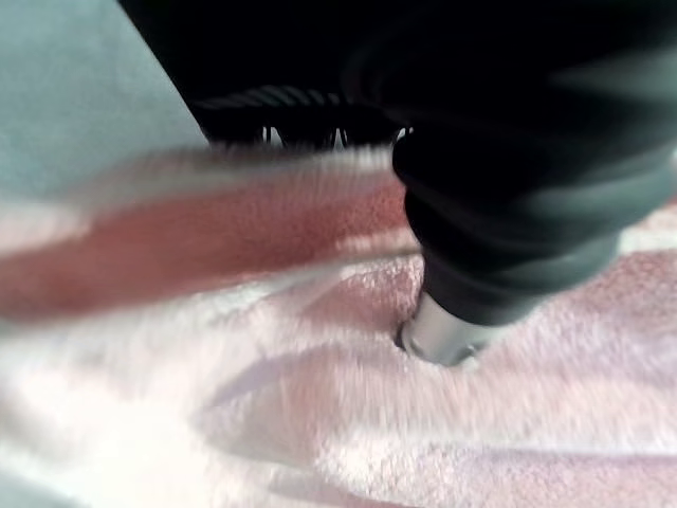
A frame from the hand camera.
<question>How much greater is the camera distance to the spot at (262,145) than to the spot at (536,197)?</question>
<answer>about 8.7 cm</answer>
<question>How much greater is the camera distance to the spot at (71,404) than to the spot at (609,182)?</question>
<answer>about 9.4 cm</answer>
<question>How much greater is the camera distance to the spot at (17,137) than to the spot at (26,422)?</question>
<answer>about 3.6 cm</answer>
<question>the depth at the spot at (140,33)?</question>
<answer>about 10.8 cm</answer>
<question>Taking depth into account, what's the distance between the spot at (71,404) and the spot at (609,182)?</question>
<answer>about 21.5 cm</answer>
